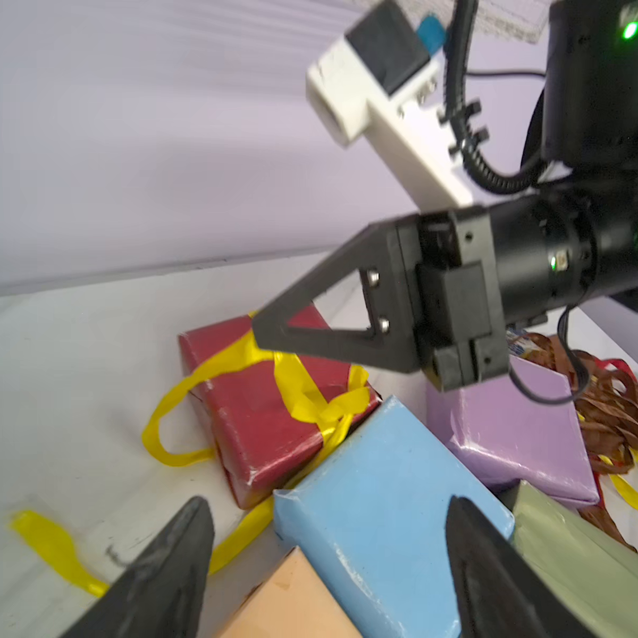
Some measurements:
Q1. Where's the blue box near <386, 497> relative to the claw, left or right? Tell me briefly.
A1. Right.

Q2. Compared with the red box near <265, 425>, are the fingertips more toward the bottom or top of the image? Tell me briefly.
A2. The fingertips are nearer the bottom of the image than the red box near <265, 425>.

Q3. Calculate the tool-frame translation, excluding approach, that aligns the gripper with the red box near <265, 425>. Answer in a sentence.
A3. In the gripper's frame, pointing the fingers straight at the red box near <265, 425> calls for a shift of 5.5 cm left and 11.0 cm down.

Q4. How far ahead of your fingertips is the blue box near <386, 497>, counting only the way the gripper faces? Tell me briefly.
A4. Roughly 11.7 cm.

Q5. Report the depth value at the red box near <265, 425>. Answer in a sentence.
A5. The depth is 28.0 cm.

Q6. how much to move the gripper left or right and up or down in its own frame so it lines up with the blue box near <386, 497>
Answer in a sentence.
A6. It's 3.8 cm right and 14.5 cm down in the gripper's frame.

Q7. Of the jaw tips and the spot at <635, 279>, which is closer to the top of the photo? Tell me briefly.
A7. The spot at <635, 279> is closer to the top edge than the jaw tips.

